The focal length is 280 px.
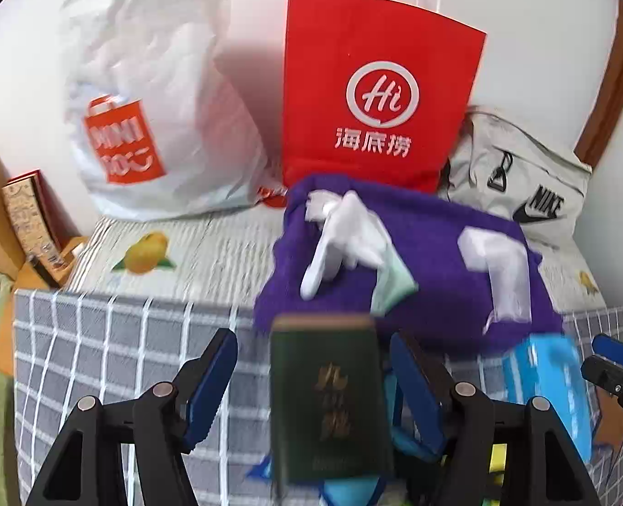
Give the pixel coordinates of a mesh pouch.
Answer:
(501, 263)

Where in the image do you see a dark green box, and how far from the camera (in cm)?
[327, 396], 16.3 cm

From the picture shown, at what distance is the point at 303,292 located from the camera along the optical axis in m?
0.248

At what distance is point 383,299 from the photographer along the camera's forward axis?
0.263 meters

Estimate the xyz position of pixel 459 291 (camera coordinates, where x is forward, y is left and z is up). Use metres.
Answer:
(0.299, -0.175, -0.045)

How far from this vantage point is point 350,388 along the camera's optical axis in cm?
16.9

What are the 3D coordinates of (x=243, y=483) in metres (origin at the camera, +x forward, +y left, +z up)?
(0.159, 0.054, -0.178)

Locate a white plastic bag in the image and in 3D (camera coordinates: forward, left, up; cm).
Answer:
(158,116), at (20.1, 13.6, 12.2)

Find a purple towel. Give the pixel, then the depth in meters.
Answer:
(428,272), 0.312 meters

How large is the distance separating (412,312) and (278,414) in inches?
6.93

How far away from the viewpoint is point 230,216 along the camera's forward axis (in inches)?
13.63

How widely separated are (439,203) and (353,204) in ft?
0.524

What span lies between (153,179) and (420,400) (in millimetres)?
294

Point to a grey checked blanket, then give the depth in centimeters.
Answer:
(112,345), 20.9 centimeters

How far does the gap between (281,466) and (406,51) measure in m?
0.382

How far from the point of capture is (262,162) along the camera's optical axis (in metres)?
0.355

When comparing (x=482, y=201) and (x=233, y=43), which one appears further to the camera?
(x=482, y=201)

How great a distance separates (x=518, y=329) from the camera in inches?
10.46

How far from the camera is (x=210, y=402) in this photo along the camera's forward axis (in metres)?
0.079

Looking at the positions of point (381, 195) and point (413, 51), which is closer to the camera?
point (413, 51)

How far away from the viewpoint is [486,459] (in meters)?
0.043

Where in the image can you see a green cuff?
(346, 236)

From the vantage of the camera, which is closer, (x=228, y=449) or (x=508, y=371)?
(x=228, y=449)
